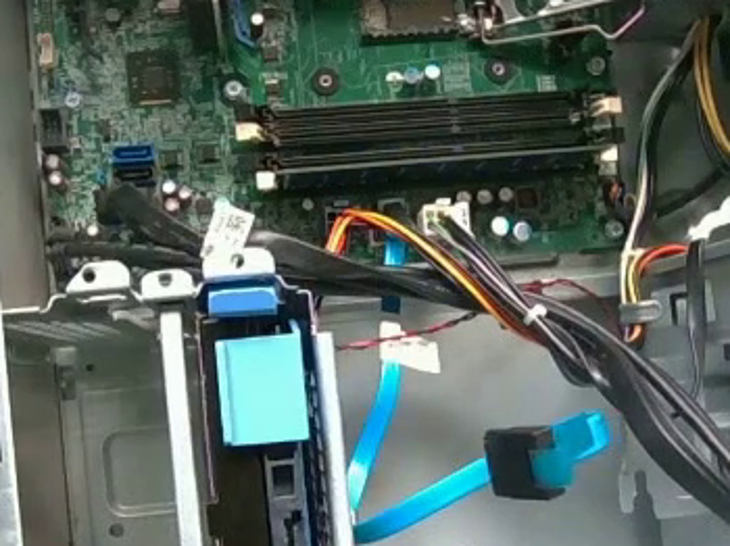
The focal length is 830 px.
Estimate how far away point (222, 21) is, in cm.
30.5
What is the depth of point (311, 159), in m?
0.34
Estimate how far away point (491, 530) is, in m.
0.37
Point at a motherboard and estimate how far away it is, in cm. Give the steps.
Position in the image: (290, 30)
Edge pixels: (34, 50), (607, 50)
Size in the image = 607 - 34 = 573 px
Real size ≈ 24.3 cm
Distance = focal length × real size / size in the image = 830 × 24.3 / 573 = 35.2 cm
